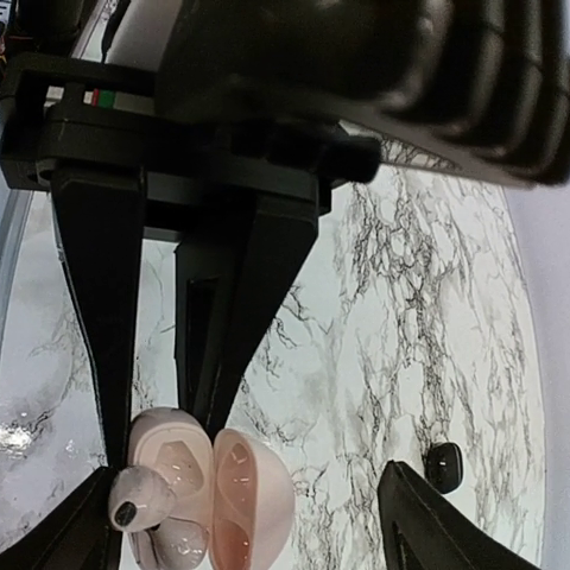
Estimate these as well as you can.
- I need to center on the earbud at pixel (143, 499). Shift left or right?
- With the gripper as reference, the earbud at pixel (143, 499) sits to the left.
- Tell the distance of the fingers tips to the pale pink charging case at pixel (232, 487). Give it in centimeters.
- The straight-line distance between the gripper tips and the pale pink charging case at pixel (232, 487) is 0.6 cm.
